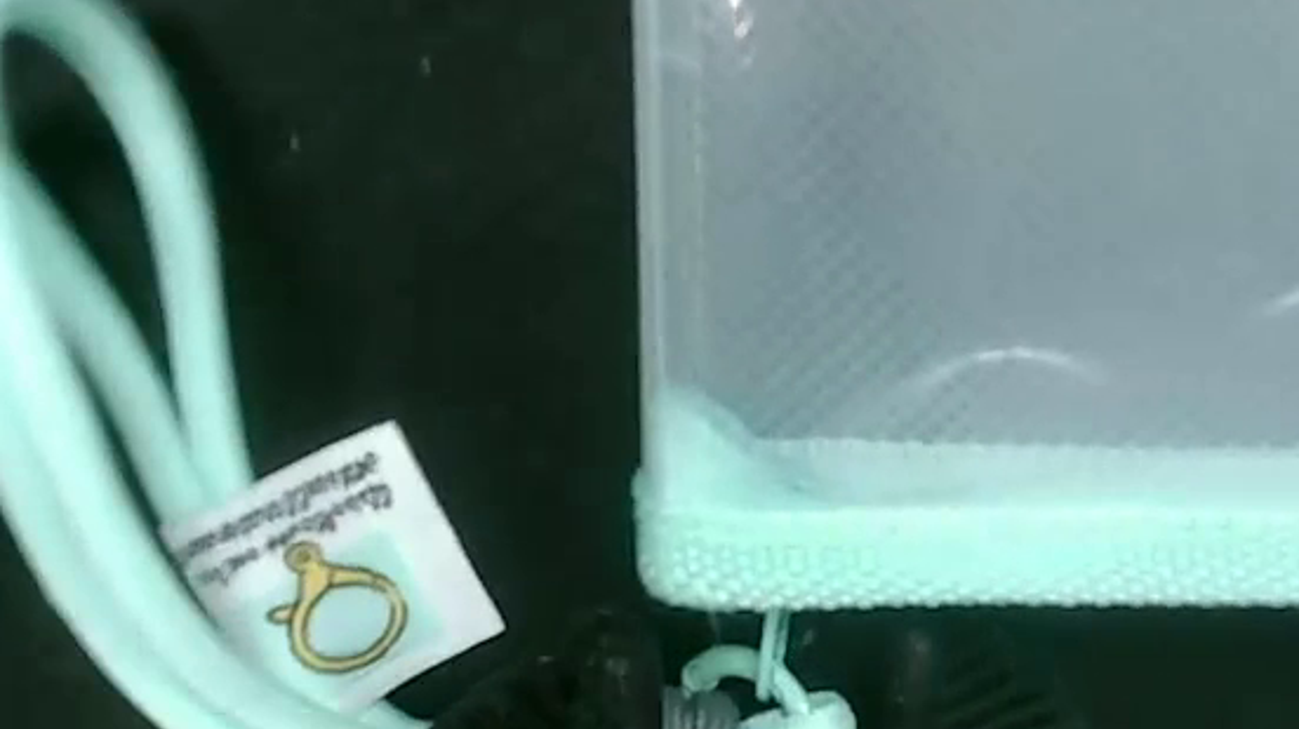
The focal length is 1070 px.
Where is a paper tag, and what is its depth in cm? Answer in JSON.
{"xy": [332, 570], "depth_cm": 12.4}
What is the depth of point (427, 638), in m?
0.127
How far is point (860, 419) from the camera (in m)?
0.119
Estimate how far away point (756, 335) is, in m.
0.116
